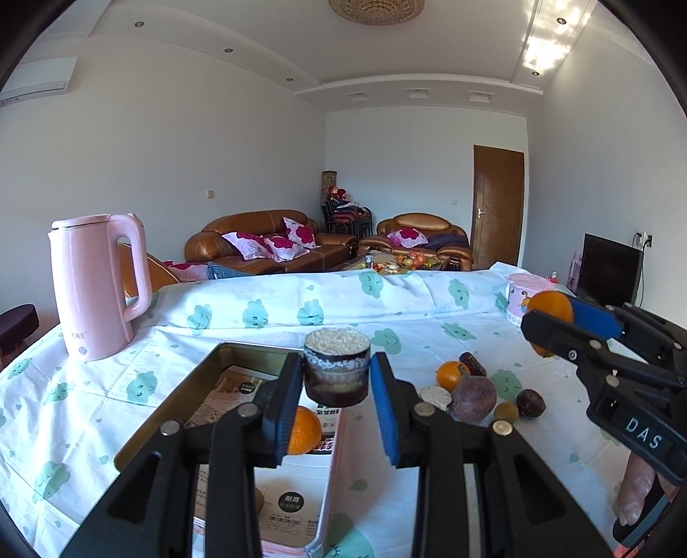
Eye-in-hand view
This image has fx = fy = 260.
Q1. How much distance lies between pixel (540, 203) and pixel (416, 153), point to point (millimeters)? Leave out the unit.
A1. 2125

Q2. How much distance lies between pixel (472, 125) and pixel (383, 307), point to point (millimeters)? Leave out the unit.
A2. 4429

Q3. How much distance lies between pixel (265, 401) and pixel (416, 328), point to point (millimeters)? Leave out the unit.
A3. 366

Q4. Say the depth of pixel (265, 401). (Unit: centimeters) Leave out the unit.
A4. 8.7

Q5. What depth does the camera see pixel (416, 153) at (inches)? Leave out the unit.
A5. 145.9

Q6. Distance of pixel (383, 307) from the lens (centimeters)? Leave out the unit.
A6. 44.5

